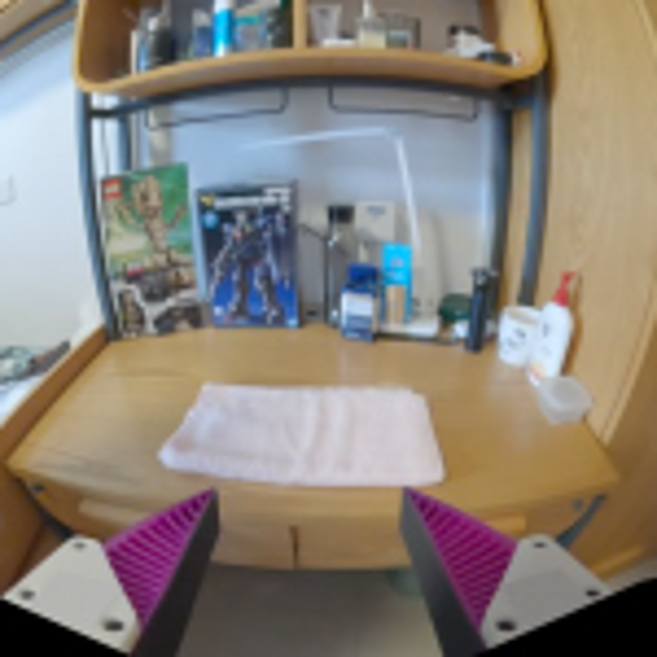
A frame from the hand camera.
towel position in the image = (x=304, y=431)
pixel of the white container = (x=540, y=335)
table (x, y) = (x=120, y=405)
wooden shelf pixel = (x=304, y=54)
